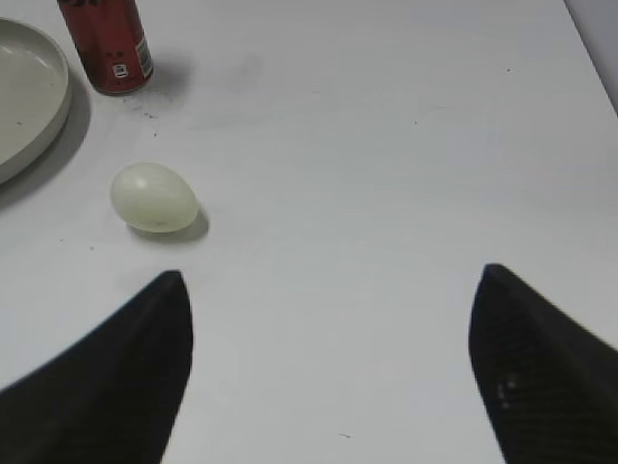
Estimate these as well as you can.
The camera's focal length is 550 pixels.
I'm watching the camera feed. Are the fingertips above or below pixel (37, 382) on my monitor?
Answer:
In the frame, the fingertips are above pixel (37, 382).
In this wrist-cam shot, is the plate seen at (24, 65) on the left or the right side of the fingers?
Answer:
My answer: left.
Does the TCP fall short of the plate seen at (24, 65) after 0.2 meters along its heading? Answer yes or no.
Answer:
yes
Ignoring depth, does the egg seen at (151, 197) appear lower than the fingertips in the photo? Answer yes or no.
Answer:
No.
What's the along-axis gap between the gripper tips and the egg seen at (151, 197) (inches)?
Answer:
8.8 inches.
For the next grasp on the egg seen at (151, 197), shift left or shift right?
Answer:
Left!
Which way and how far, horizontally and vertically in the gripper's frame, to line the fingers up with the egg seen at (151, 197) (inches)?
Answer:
The gripper should go 4.5 inches left and 2.8 inches down.
